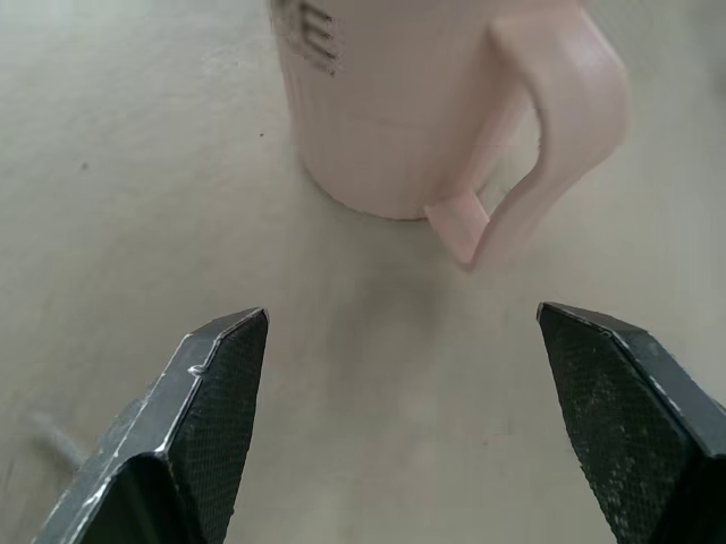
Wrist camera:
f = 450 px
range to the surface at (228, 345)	7.7 centimeters
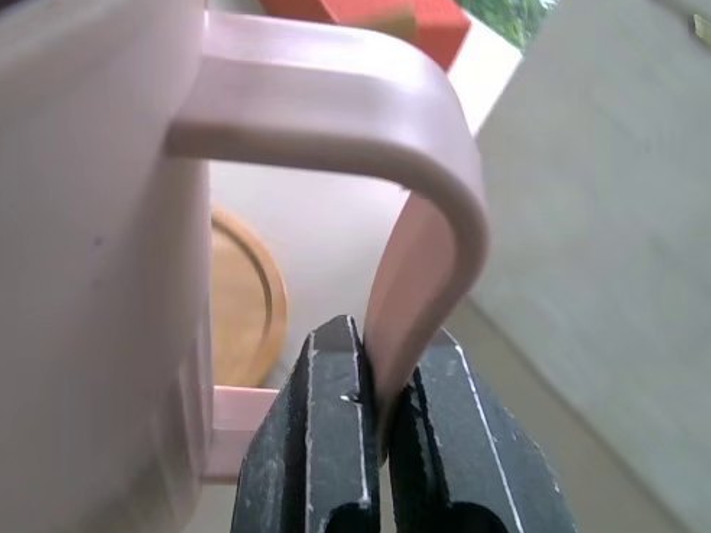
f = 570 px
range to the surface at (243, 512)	5.9 centimeters
